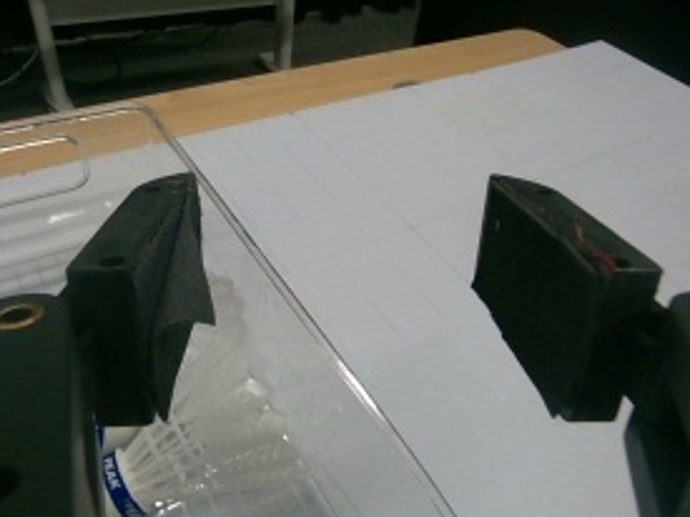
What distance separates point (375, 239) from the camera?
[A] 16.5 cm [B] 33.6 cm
[B] 33.6 cm
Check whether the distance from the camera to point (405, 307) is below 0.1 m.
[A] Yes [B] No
[B] No
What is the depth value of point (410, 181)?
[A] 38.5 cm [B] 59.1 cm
[A] 38.5 cm
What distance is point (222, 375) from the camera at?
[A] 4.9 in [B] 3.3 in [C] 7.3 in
[C] 7.3 in
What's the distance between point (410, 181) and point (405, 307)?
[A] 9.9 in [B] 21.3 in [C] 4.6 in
[C] 4.6 in
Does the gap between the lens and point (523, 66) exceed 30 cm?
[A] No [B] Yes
[B] Yes
